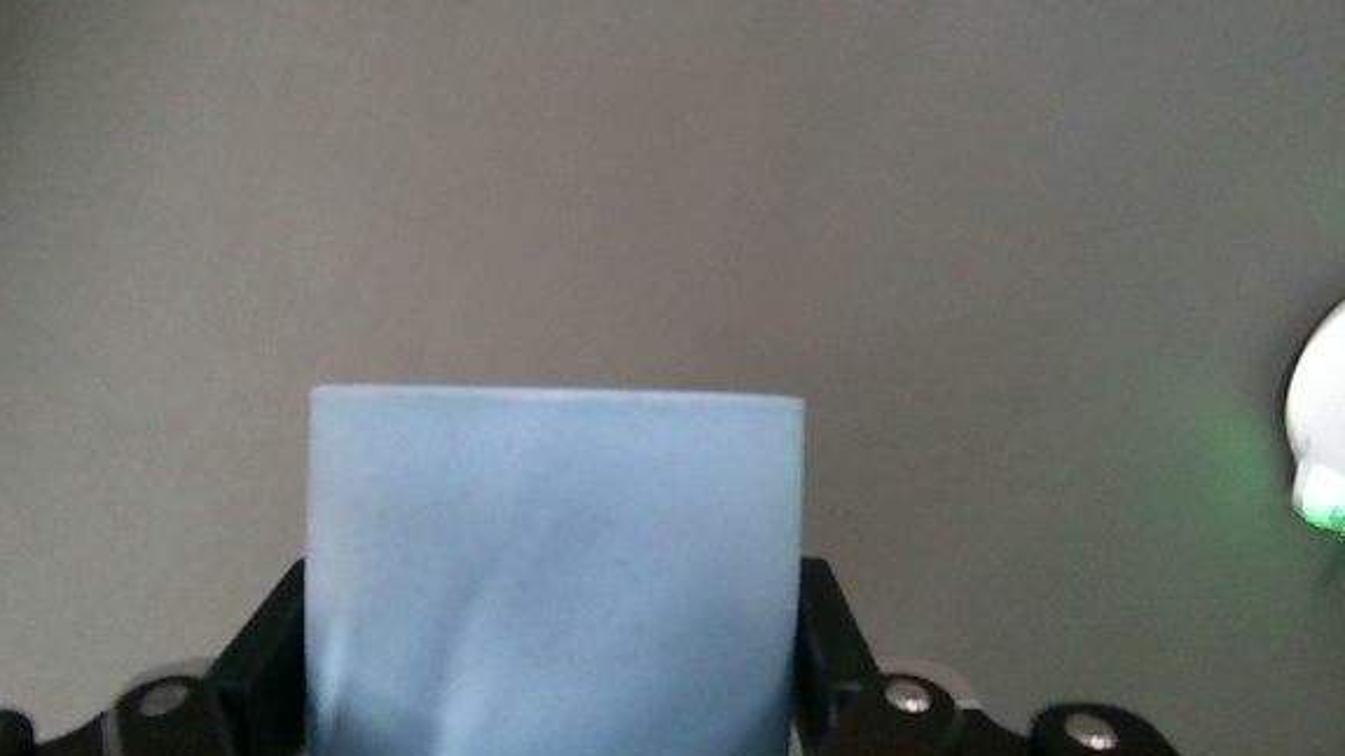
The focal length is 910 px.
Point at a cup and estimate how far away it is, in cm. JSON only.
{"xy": [553, 574], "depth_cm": 11.5}
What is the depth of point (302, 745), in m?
0.137
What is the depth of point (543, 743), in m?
0.116
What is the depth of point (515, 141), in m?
0.510
